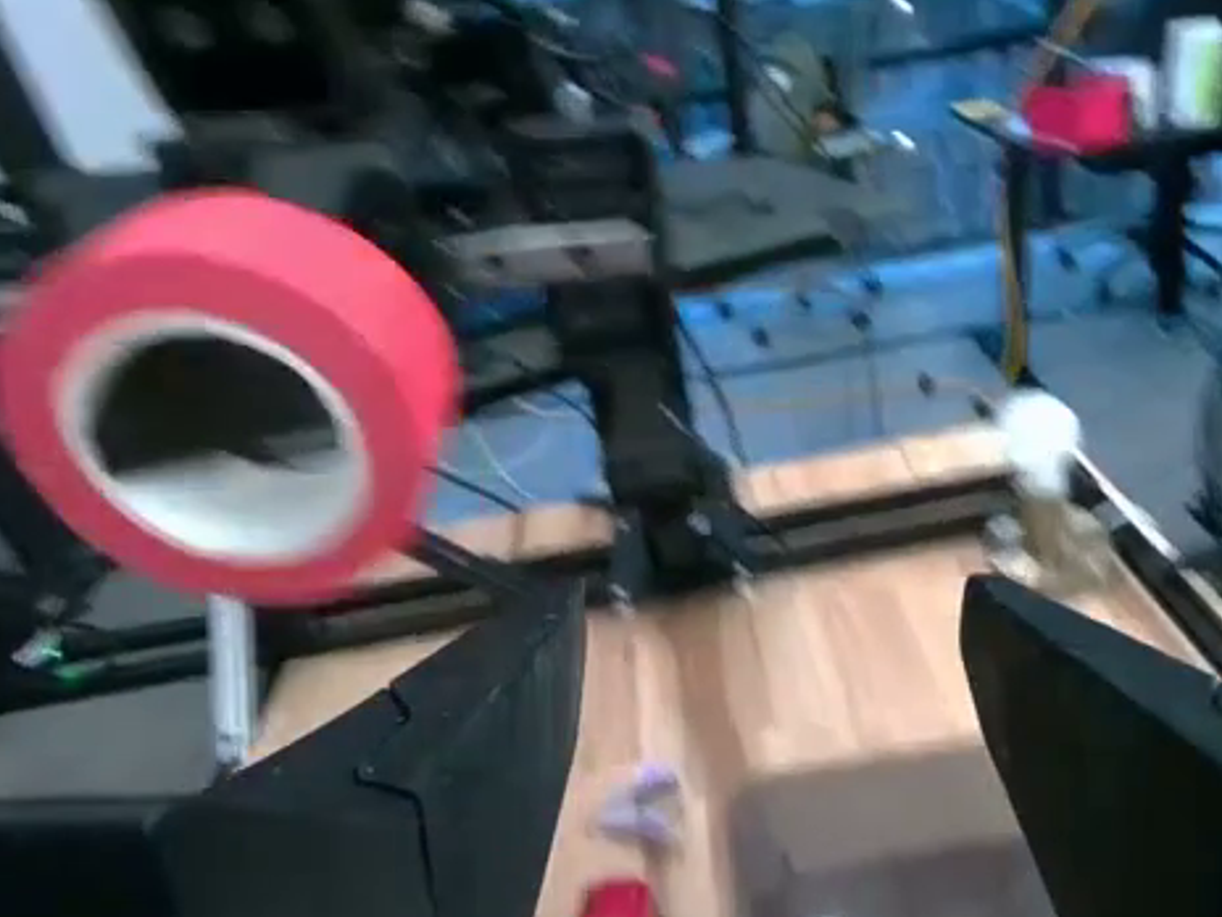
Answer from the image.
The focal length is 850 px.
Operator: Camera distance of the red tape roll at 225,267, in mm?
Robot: approximately 117 mm
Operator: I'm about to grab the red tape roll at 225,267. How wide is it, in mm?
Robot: approximately 61 mm
